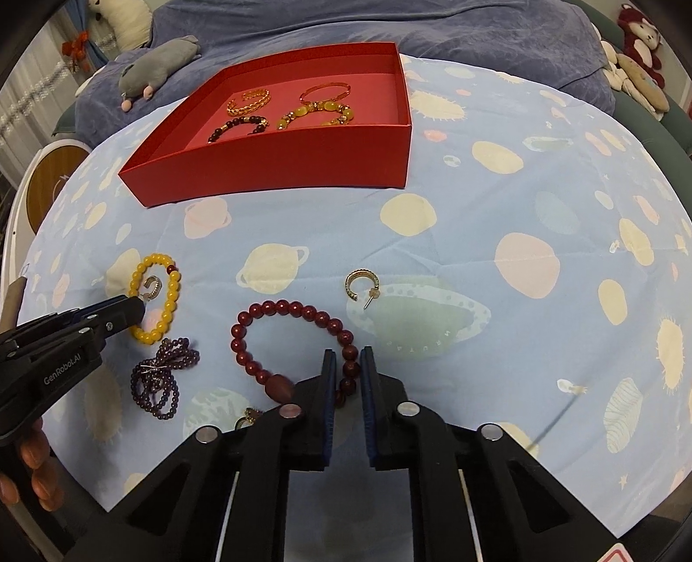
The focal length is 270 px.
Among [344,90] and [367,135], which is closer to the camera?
[367,135]

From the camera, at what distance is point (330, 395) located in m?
0.088

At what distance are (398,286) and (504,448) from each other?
97 mm

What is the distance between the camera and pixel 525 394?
10.4cm

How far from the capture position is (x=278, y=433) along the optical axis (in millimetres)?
65

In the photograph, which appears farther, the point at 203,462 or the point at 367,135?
the point at 367,135

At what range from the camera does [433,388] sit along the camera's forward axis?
11.4cm

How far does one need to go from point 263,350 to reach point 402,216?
11.1 cm

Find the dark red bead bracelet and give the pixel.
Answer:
(294, 343)

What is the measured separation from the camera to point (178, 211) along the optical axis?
19.2 centimetres

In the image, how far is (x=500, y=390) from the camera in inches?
4.25

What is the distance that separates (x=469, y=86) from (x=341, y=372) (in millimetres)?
365

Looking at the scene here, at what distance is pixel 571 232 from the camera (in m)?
0.143

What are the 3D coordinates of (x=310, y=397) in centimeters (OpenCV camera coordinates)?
(-1.2, 3.9, 8.5)

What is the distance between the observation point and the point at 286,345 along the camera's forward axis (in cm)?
13.2

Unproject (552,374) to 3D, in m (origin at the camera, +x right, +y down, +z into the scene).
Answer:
(0.108, 0.048, 0.106)

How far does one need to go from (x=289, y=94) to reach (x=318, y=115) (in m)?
0.086

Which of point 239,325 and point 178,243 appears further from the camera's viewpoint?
point 178,243
